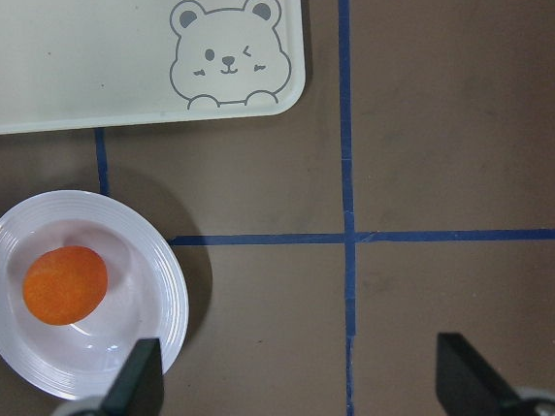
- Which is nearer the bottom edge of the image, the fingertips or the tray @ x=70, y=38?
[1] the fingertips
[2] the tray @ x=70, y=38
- [1] the fingertips
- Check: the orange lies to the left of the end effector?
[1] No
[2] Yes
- [2] Yes
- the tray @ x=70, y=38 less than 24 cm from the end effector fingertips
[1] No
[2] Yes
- [1] No
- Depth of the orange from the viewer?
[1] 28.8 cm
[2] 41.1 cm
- [2] 41.1 cm
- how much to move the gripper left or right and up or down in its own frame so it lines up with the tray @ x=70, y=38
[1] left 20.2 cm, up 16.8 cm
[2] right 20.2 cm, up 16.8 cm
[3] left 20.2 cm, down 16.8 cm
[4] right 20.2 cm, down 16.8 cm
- [1] left 20.2 cm, up 16.8 cm
